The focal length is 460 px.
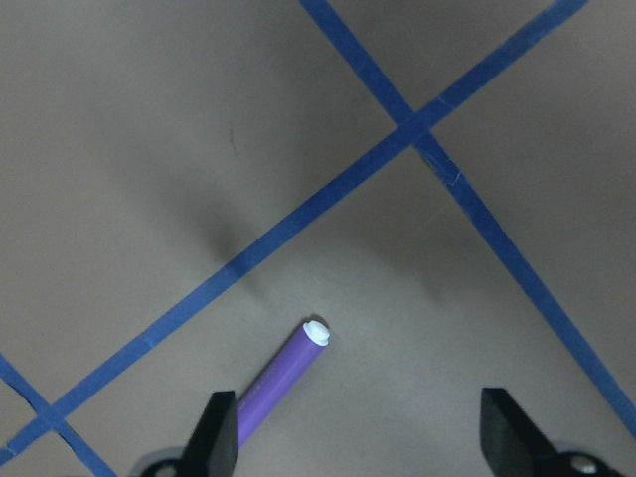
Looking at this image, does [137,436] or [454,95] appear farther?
[137,436]

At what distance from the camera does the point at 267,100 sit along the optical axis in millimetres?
215

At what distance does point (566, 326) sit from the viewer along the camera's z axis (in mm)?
230

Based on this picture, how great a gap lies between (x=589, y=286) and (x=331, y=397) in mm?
141

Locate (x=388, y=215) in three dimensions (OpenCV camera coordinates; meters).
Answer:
(0.033, -0.012, 0.223)

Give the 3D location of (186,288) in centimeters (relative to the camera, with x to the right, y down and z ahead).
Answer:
(-6.7, 2.4, 23.1)

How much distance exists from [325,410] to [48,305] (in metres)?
0.152

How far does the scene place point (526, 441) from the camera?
0.115 meters

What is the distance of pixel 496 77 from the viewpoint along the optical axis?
0.694ft

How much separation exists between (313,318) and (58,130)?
0.153 metres

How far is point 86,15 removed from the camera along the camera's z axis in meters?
0.211

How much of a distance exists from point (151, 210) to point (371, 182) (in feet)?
0.353

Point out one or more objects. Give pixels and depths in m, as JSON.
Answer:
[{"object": "pen", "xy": [279, 373], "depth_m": 0.227}]

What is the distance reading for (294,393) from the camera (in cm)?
24.0

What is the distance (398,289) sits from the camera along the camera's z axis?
0.752 ft

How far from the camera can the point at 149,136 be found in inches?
8.63
